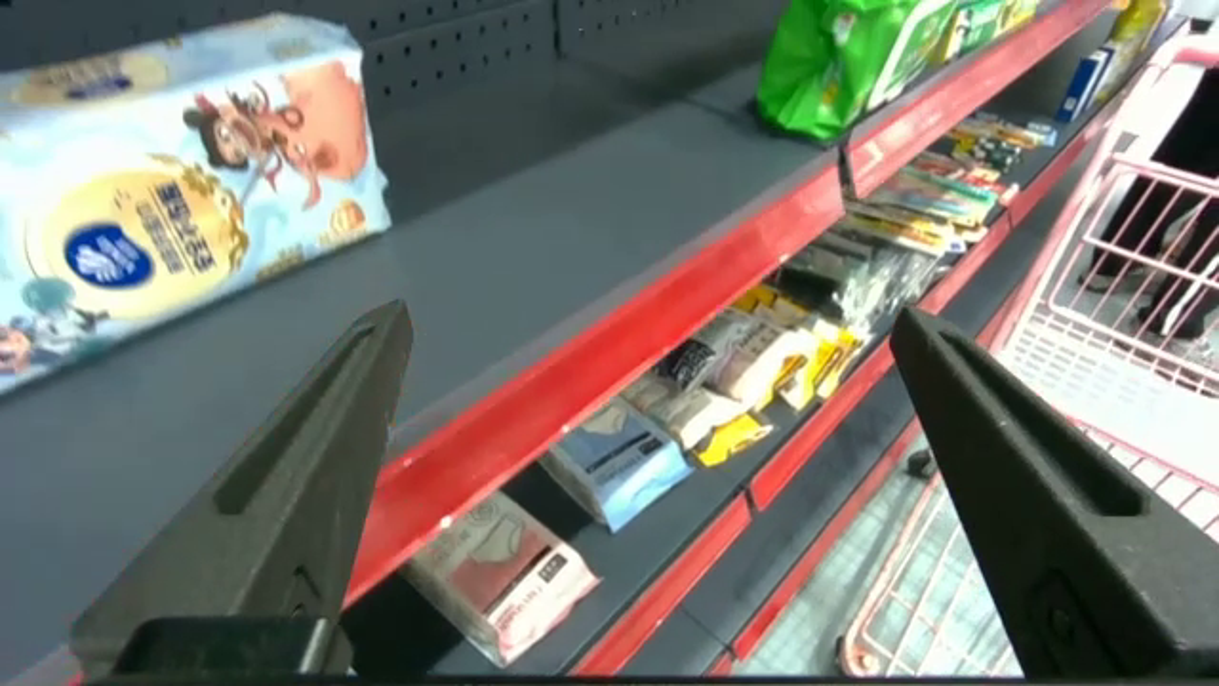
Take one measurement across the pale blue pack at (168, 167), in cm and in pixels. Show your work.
True span ≈ 12.0 cm
Edge pixels: (141, 45), (199, 306)
Span in the image = √((199 - 141)² + (306 - 45)²) = 267 px
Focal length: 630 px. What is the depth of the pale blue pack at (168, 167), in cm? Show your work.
Depth = focal length · true span / span in the image = 630 · 12.0 / 267 = 28.3 cm
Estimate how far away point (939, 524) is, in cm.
118.9
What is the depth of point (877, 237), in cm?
100.1
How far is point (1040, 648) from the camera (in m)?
0.088
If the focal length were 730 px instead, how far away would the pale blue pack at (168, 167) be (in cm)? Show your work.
Depth = focal length · true span / span in the image = 730 · 12.0 / 267 = 32.8 cm
